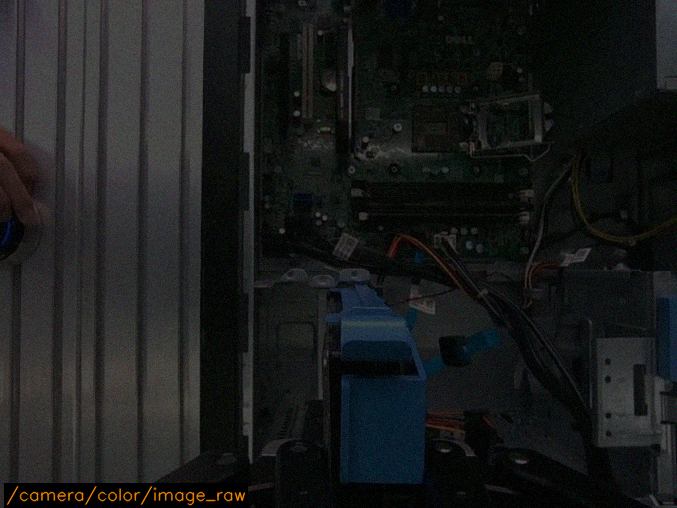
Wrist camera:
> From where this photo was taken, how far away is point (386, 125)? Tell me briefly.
It's about 0.382 m away.
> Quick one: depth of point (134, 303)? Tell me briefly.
Roughly 0.396 m.
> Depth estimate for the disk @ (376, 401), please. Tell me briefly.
Estimated at 0.106 m.
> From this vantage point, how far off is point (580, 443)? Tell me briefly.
Point (580, 443) sits about 0.311 m away.
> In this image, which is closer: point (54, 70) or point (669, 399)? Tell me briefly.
Point (669, 399) is nearer the lens.
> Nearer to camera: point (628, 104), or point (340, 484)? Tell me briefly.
Point (340, 484) is closer to the camera.
